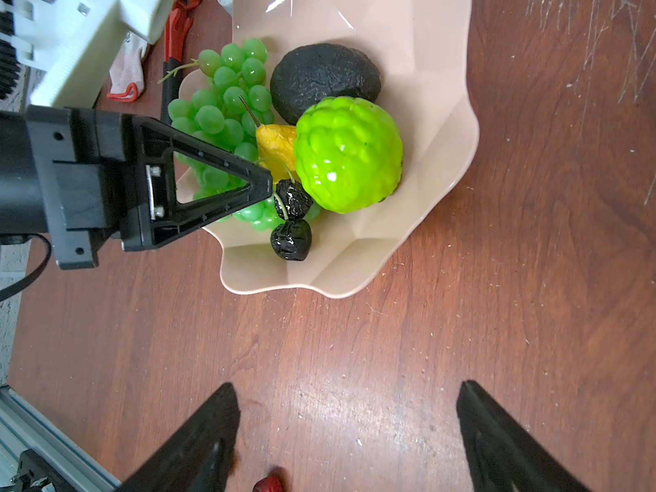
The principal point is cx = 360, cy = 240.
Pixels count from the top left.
Output the position of the blackish avocado relative to the camera: x, y, z in centimeters, axes x right, y up, z backward. (-2.0, 11.6, -20.1)
